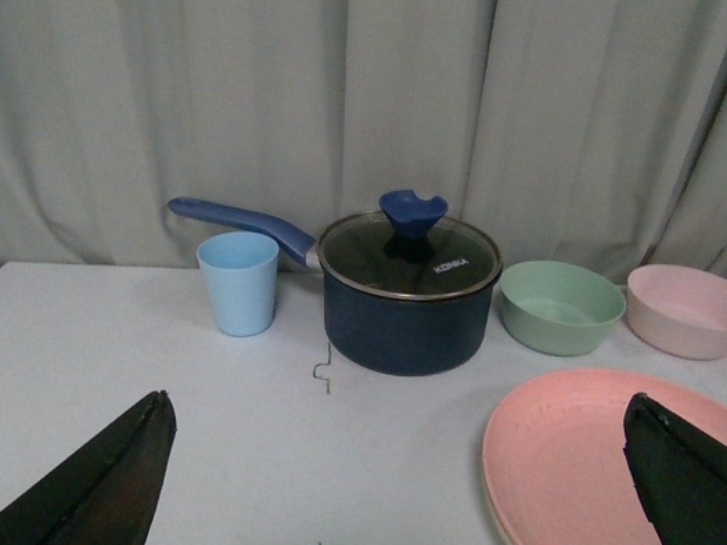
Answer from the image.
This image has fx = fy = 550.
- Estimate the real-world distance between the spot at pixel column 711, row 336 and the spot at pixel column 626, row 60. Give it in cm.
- About 26.7 cm apart.
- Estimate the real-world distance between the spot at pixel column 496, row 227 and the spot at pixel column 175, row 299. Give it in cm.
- About 35.8 cm apart.
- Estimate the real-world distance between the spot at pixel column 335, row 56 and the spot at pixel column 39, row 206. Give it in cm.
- About 36.7 cm apart.
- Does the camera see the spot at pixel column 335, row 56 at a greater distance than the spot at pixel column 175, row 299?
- no
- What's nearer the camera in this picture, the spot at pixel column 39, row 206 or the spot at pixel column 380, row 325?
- I'd say the spot at pixel column 380, row 325.
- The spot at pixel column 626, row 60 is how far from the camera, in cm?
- About 51.7 cm.
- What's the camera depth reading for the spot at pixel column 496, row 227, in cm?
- Roughly 60.5 cm from the viewpoint.
